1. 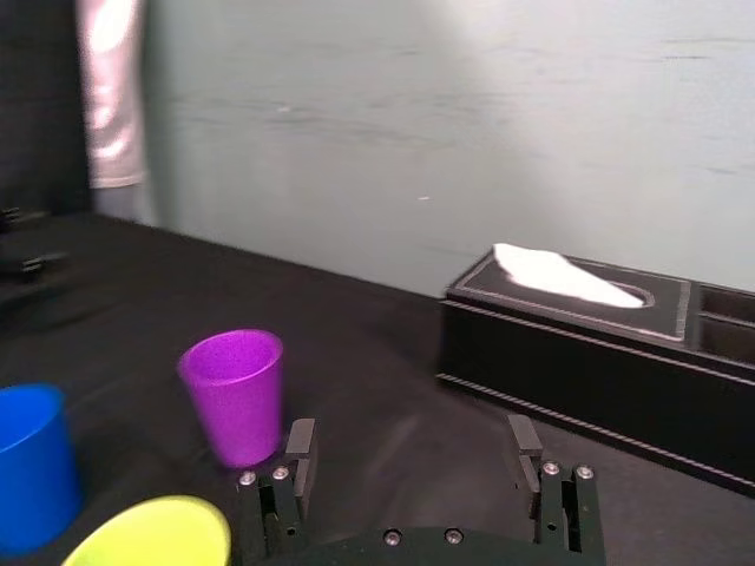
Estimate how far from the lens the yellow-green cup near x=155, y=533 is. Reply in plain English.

Estimated at 8.1 inches.

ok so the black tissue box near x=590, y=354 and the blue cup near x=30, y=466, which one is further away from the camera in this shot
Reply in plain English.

Farther: the black tissue box

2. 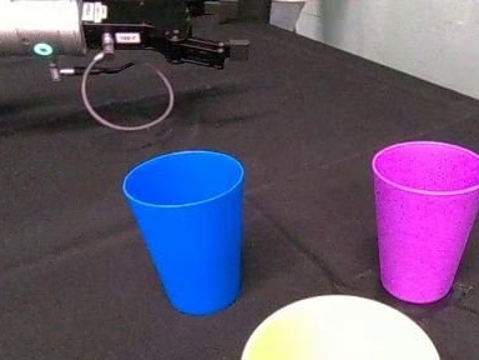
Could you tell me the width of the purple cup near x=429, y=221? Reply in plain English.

Close to 2.1 inches.

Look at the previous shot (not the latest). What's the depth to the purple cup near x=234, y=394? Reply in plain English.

It's 11.5 inches away.

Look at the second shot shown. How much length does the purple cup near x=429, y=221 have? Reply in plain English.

close to 3.8 inches

